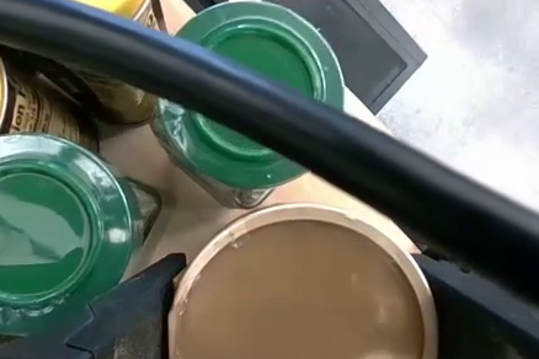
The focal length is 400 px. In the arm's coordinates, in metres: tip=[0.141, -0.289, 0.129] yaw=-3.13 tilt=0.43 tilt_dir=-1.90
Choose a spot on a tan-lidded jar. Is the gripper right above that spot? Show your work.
Tan-lidded jar: pixel (303, 317)
Going straight down, the gripper lands at: (297, 271)
Offset right in the image ≈ -0.004 m
Offset up in the image ≈ -0.008 m
Image right, in the arm's axes = (cos(yaw), sin(yaw)) = (cos(-3.13), sin(-3.13)) = (-1.000, -0.012)
Image up, in the arm's axes = (-sin(yaw), cos(yaw)) = (0.012, -1.000)
Move = offset right · image right + offset up · image up = -0.004 · (-1.000, -0.012) + (-0.008) · (0.012, -1.000) = (0.004, 0.008) m
Target = tip + move = (0.141, -0.289) + (0.004, 0.008) = (0.145, -0.281) m
Distance to move = √(0.004² + 0.008²) = 0.009 m
Lined up (within 0.02 m)? 0.009 < 0.02, so yes
